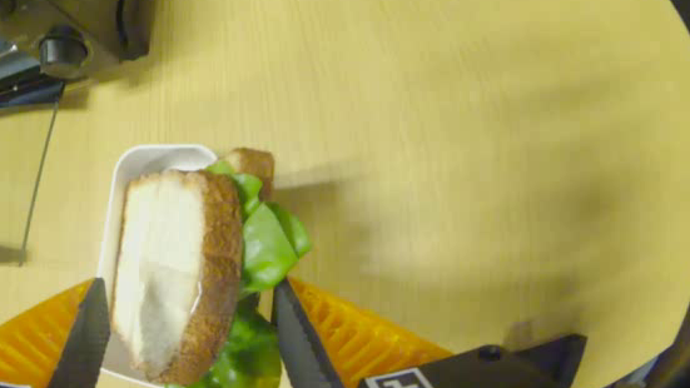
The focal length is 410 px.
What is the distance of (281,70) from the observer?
0.904 feet

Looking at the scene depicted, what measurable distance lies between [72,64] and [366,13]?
0.739 feet

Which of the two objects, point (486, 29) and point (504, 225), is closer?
point (504, 225)

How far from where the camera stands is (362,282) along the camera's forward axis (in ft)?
0.75

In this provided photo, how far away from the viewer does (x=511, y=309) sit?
0.21 metres

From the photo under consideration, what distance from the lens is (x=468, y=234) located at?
9.12 inches

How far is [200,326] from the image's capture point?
116 millimetres

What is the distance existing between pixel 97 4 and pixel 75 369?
11.23 inches

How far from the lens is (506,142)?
24.5 cm

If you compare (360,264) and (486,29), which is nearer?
(360,264)

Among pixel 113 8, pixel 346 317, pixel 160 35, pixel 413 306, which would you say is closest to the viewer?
pixel 346 317

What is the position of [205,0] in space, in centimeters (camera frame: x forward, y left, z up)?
(30.1, 11.0, 19.1)

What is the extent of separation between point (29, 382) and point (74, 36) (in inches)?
10.41

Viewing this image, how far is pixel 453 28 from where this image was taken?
270mm

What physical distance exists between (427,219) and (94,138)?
0.26m

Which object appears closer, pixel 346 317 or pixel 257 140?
pixel 346 317

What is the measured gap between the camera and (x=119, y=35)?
0.856 ft

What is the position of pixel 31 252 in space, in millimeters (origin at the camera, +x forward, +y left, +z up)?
(253, 237, -65)

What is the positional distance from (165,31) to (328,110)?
17.2 centimetres

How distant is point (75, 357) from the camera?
87 mm

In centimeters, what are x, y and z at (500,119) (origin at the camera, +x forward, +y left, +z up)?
(25.0, -10.4, 4.8)

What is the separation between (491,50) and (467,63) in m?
0.02

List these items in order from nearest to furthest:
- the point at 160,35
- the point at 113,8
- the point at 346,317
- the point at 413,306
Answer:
the point at 346,317 < the point at 413,306 < the point at 113,8 < the point at 160,35
